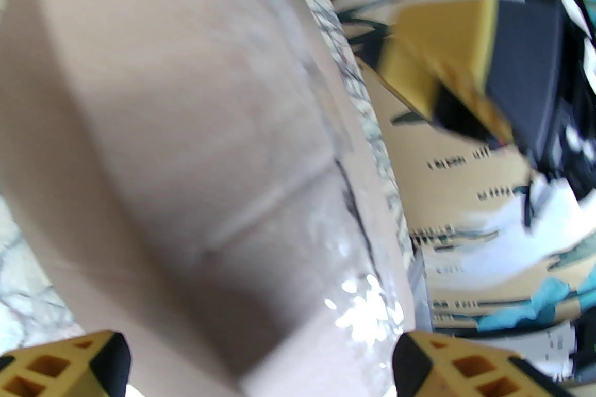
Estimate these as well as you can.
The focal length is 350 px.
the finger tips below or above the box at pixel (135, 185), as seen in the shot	below
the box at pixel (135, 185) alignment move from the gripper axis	1 inch to the left, then 2 inches up
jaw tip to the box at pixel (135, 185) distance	2 inches
